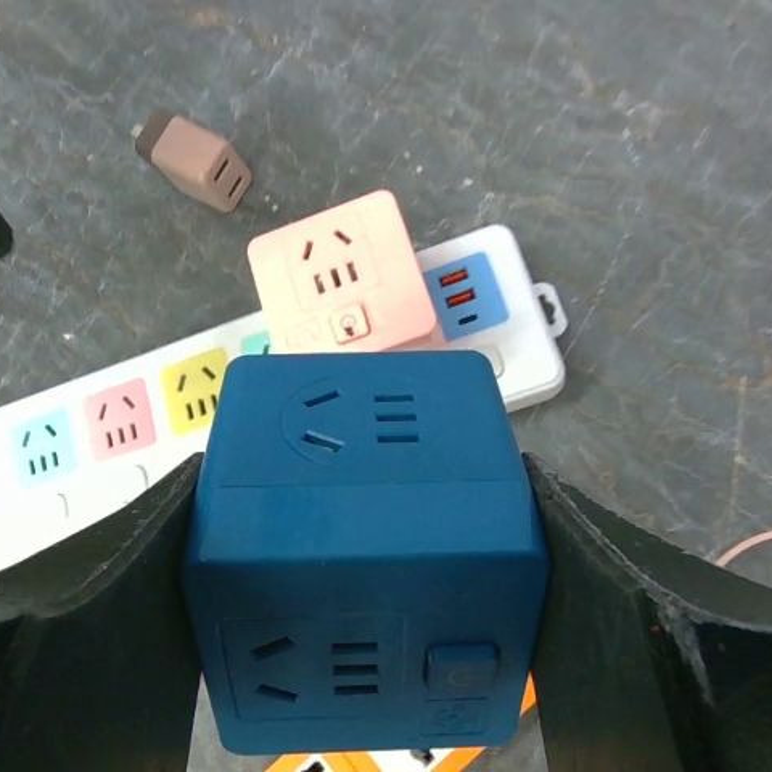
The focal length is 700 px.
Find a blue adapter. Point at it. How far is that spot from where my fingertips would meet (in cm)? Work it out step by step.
Where the fingertips would meet: pixel (367, 466), depth: about 15.0 cm
Blue adapter: pixel (365, 562), depth: about 10.7 cm
Forward = object depth - fingertip depth = 10.7 - 15.0 = -4.3 cm
Right of the fingertips: about 0.0 cm
Down from the fingertips: about 1.0 cm
Total distance = sqrt(forward^2 + right^2 + down^2) = sqrt((-4.3)^2 + 0.0^2 + 1.0^2) = 4.4 cm
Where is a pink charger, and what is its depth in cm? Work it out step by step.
Location: (333, 264)
Edges: (262, 306), (418, 266)
Span in pixels = sqrt((418 - 262)^2 + (306 - 266)^2) = 161 px
Physical span: about 5.8 cm
Distance = focal length * physical span / span in pixels = 700 * 5.8 / 161 = 25.2 cm
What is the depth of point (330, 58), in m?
0.377
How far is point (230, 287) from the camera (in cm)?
36.1
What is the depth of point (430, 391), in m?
0.141
